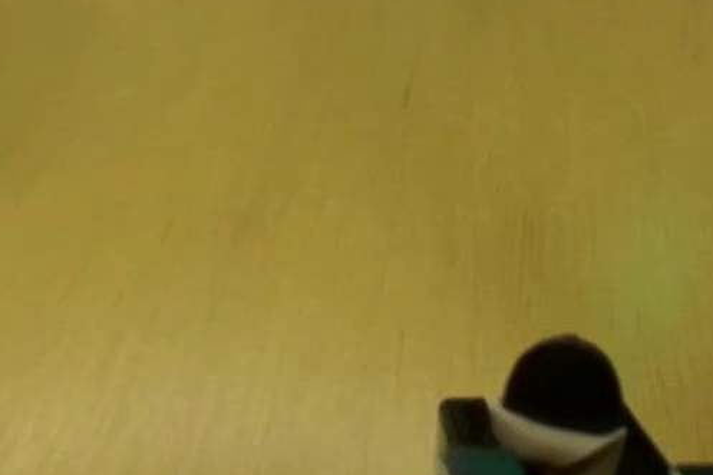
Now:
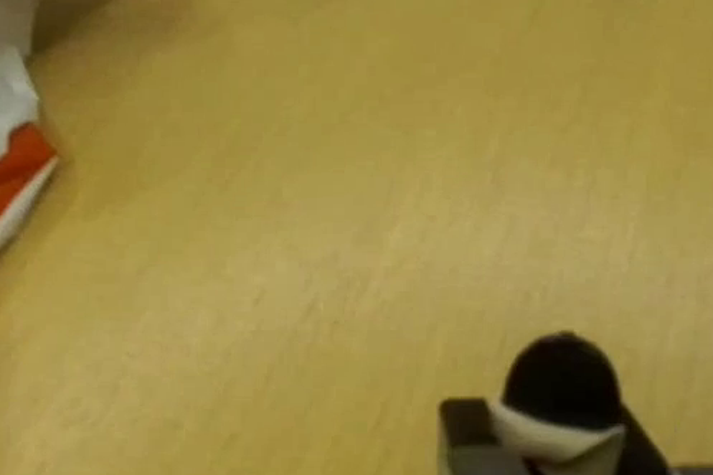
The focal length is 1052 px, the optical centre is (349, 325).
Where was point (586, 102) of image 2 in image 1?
[213, 322]
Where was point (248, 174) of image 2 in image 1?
out of view
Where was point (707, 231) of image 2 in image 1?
[329, 448]
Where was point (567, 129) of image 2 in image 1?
[194, 350]
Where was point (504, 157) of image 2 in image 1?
[130, 380]
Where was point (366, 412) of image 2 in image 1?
out of view
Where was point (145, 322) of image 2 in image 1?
out of view
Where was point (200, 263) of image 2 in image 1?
out of view
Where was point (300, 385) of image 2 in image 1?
out of view
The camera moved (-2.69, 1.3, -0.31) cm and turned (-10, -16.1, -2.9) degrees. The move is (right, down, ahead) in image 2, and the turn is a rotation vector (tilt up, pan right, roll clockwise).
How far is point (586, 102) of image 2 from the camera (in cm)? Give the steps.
Match in image 1: (213, 322)
Lens distortion: small
With the camera's turn undone = (213, 322) rotated by (10, 16.1, 2.9) degrees = (517, 135)
Parallax in x = 517 - 586 = -69 px
Pixels from centre = 517 - 349 = 168 px
Depth = (focal length * move right - pixels from centre * move ahead) / parallax = (1052 * (-2.69) - 168 * (-0.31)) / (-69) = (-2829.88 - (-52.08)) / (-69) = -2777.8 / (-69) = 40.3 cm
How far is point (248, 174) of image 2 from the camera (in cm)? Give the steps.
Match in image 1: out of view, so can't triangulate
Depth by eye ≈ 39.8 cm
